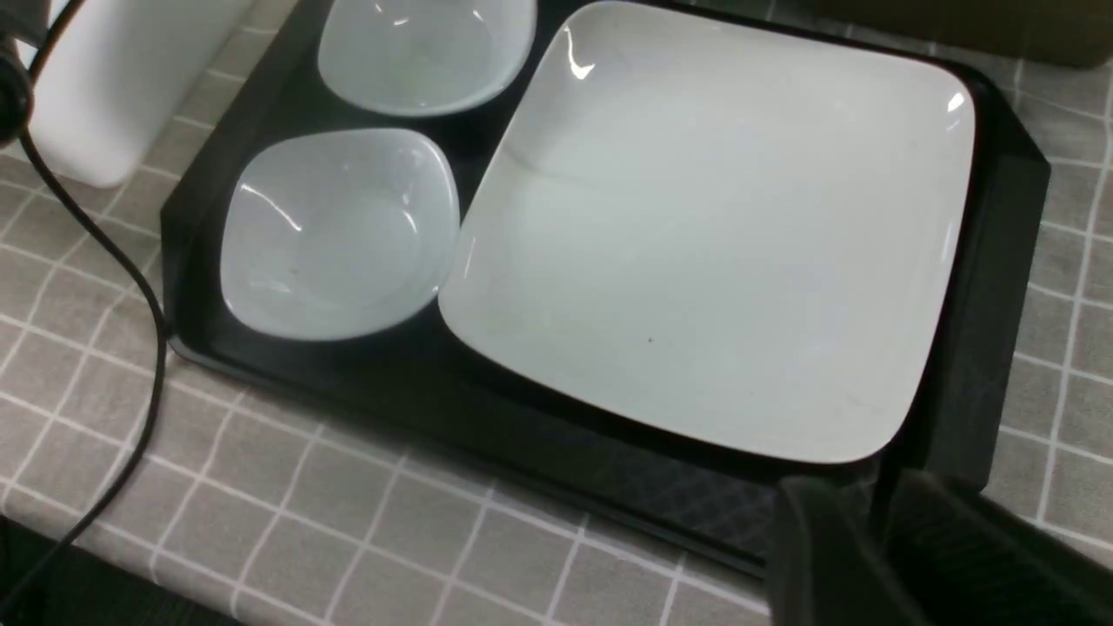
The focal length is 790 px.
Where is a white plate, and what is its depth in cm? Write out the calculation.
Location: (701, 268)
Edge pixels: (490, 168), (946, 286)
Size in the image = √((946 − 490)² + (286 − 168)²) = 471 px
Actual size ≈ 24.2 cm
Distance = focal length × actual size / size in the image = 790 × 24.2 / 471 = 40.6 cm
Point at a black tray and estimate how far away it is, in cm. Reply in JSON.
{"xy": [666, 483], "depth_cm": 37.1}
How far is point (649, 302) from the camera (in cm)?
40.7
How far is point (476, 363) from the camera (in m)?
0.406
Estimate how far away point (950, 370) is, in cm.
35.5
